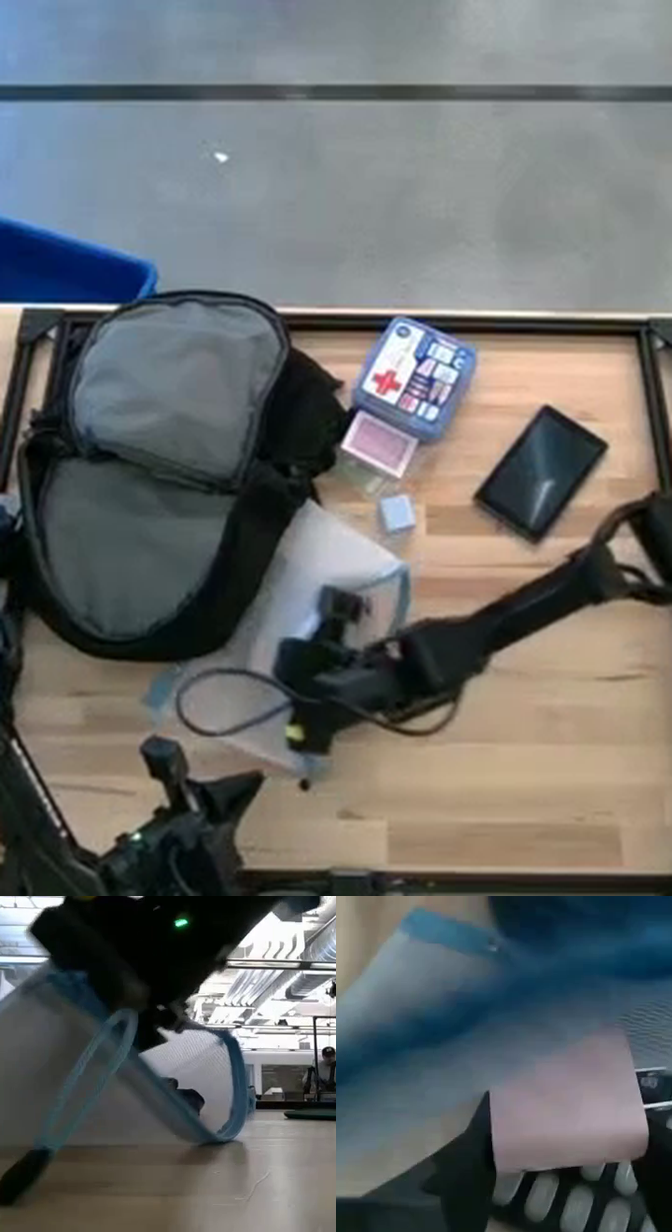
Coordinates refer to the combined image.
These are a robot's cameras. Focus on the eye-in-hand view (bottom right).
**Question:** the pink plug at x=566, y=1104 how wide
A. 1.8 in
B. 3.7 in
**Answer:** A

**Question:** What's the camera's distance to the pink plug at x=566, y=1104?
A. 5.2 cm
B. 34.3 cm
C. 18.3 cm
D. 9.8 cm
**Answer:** D

